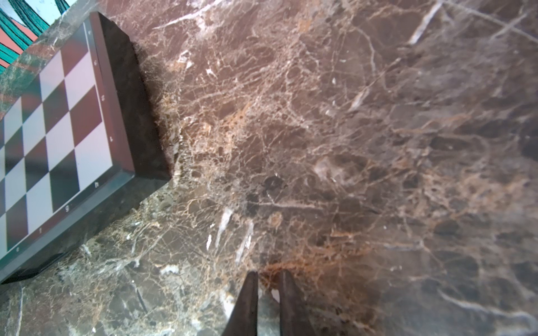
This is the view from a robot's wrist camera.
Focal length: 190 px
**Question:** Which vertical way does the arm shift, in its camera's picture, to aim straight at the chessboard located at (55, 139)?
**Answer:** Shift up, then it points at the chessboard located at (55, 139).

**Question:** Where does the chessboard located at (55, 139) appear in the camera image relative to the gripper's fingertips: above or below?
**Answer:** In the camera image, the chessboard located at (55, 139) is above the gripper's fingertips.

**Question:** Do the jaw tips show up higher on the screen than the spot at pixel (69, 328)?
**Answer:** Yes.

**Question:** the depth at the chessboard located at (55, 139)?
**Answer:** The depth is 143 millimeters.

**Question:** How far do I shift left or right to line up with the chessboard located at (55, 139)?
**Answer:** I'd say 162 millimeters to the left.

